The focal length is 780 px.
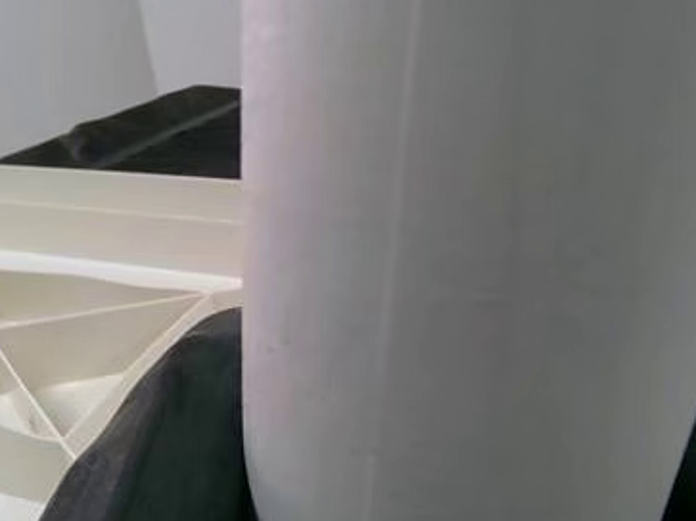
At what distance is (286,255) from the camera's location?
5.5 cm

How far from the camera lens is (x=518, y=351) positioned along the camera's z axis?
5.1 cm

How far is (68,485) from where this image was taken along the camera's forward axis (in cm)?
6.2

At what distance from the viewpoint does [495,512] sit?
54 mm

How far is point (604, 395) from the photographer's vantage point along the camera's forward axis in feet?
0.172

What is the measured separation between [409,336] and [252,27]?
0.026 meters

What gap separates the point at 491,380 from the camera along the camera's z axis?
0.169 ft

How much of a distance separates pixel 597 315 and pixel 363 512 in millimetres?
22

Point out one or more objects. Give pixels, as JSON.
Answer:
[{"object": "leg", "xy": [505, 205]}]

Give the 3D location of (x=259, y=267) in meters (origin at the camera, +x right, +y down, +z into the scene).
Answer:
(-0.007, 0.000, 0.058)

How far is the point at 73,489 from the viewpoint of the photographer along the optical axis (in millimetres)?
60

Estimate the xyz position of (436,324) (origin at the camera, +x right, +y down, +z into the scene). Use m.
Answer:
(0.006, 0.004, 0.051)

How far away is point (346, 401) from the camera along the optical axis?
0.179 feet
